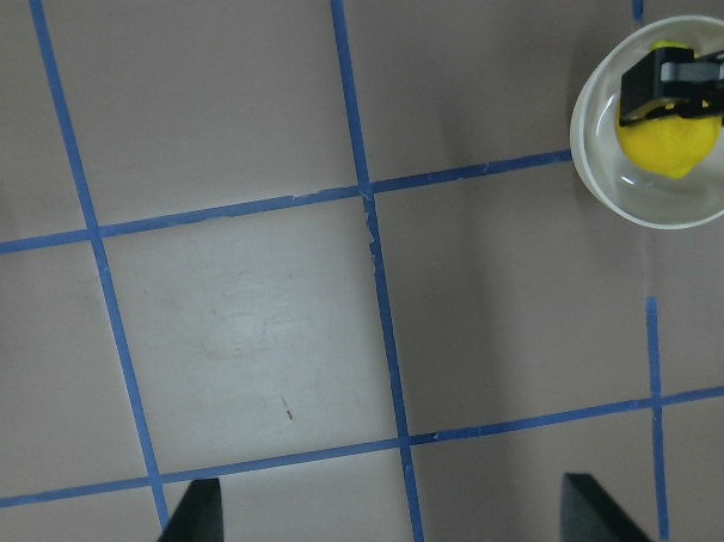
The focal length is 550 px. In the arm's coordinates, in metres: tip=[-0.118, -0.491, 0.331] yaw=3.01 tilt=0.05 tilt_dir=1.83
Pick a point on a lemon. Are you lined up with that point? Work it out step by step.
Lemon: pixel (667, 146)
Where the gripper would land: (354, 294)
Error right in the picture ≈ 0.231 m
Error up in the picture ≈ 0.118 m
Picture right, in the arm's axes = (cos(yaw), sin(yaw)) = (cos(3.01), sin(3.01)) = (-0.991, 0.131)
Picture up, in the arm's axes = (-sin(yaw), cos(yaw)) = (-0.131, -0.991)
Move = error right × picture right + error up × picture up = 0.231 × (-0.991, 0.131) + 0.118 × (-0.131, -0.991) = (-0.244, -0.087) m
Target = tip + move = (-0.118, -0.491) + (-0.244, -0.087) = (-0.362, -0.578) m
Distance to move = √((-0.244)² + (-0.087)²) = 0.259 m
Lined up (within 0.02 m)? 0.259 ≥ 0.02, so no
